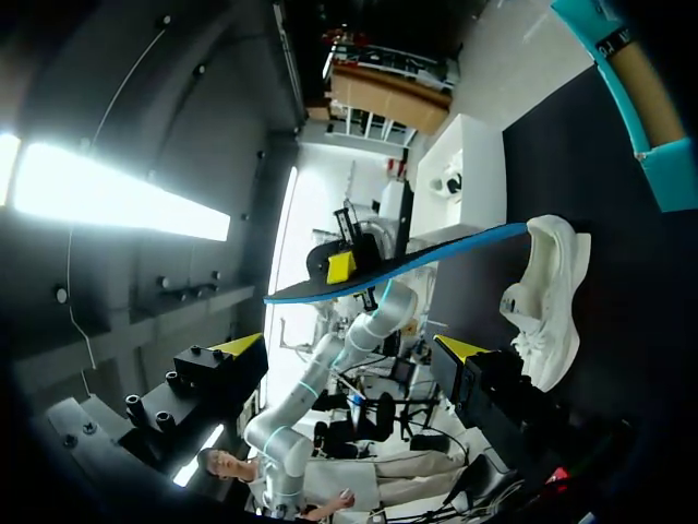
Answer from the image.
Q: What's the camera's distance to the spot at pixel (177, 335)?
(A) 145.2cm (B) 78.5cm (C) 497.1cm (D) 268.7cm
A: (D)
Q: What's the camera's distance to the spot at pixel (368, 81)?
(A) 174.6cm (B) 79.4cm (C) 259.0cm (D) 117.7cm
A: (C)
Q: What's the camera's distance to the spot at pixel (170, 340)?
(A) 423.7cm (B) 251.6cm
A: (B)
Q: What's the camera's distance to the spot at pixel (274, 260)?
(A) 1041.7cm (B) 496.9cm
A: (B)
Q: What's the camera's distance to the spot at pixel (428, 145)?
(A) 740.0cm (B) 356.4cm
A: (B)
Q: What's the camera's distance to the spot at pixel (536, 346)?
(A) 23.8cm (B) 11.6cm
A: (A)
